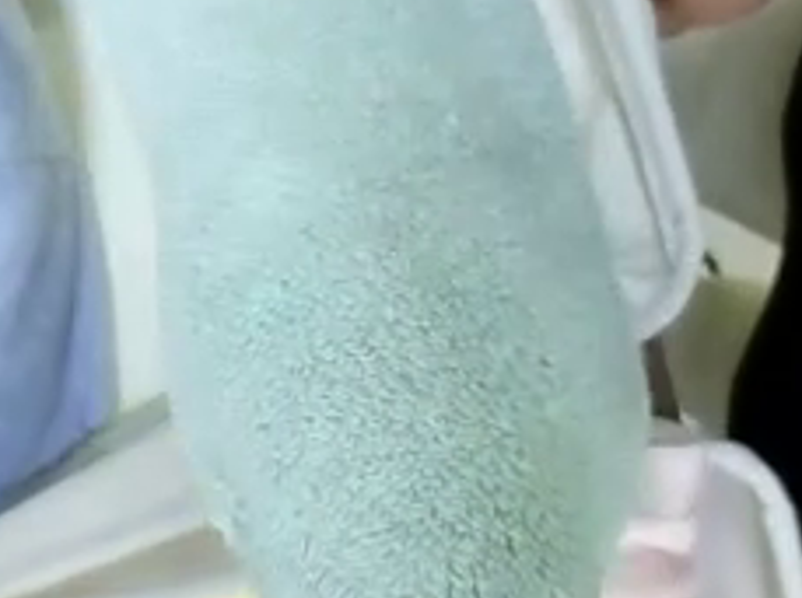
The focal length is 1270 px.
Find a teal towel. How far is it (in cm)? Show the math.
Position in the image: (397, 333)
Opposite edges: (190, 449), (633, 341)
Apparent size = sqrt((633 - 190)**2 + (449 - 341)**2) = 456 px
Actual size ~ 4.8 cm
Distance = focal length * actual size / apparent size = 1270 * 4.8 / 456 = 13.4 cm
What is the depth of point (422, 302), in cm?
12.4
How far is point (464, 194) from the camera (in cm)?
13.3
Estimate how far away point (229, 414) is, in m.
0.122
